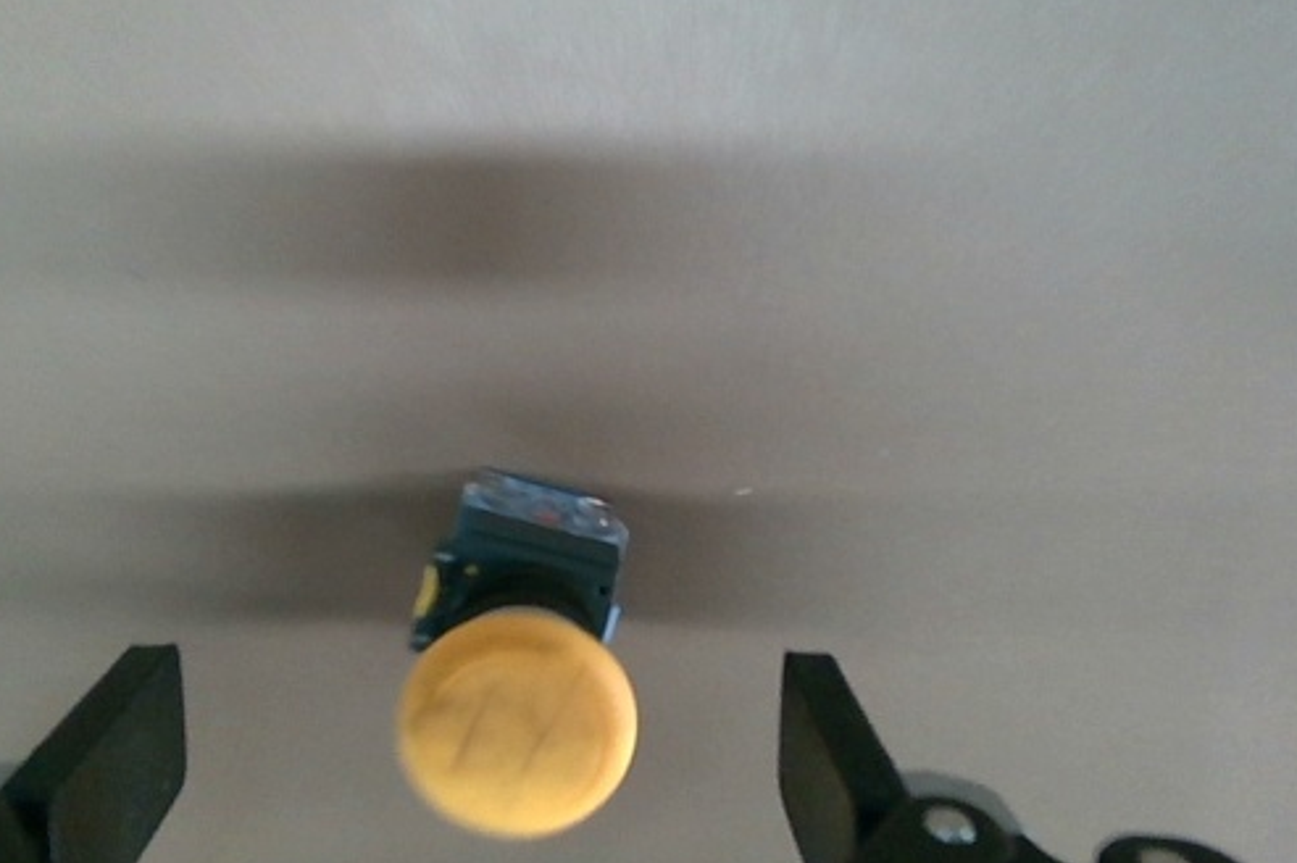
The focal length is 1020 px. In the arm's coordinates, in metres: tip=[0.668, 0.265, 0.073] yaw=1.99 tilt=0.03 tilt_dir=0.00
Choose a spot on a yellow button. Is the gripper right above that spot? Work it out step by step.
Yellow button: pixel (519, 724)
Where the gripper would land: (492, 679)
Offset right in the image ≈ 0.005 m
Offset up in the image ≈ -0.006 m
Image right, in the arm's axes = (cos(yaw), sin(yaw)) = (cos(1.99), sin(1.99)) = (-0.407, 0.913)
Image up, in the arm's axes = (-sin(yaw), cos(yaw)) = (-0.913, -0.407)
Move = offset right × image right + offset up × image up = 0.005 × (-0.407, 0.913) + (-0.006) × (-0.913, -0.407) = (0.003, 0.007) m
Goal = tip + move = (0.668, 0.265) + (0.003, 0.007) = (0.671, 0.272) m
Distance to move = √(0.003² + 0.007²) = 0.008 m
Lined up (within 0.02 m)? 0.008 < 0.02, so yes
